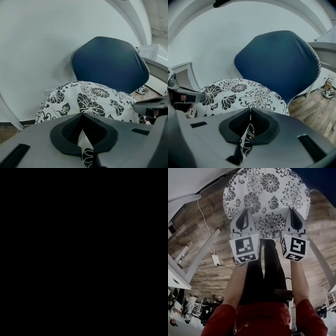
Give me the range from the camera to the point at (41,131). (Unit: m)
I'd say 0.041m.
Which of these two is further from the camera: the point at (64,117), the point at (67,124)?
The point at (64,117), it's more distant.
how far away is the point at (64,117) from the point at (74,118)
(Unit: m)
Around 0.018m, point to point.
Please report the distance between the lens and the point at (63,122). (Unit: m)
That's 0.065m.
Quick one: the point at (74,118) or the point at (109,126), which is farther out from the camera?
The point at (74,118) is the farther one.
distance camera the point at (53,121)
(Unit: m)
Looks like 0.065m.
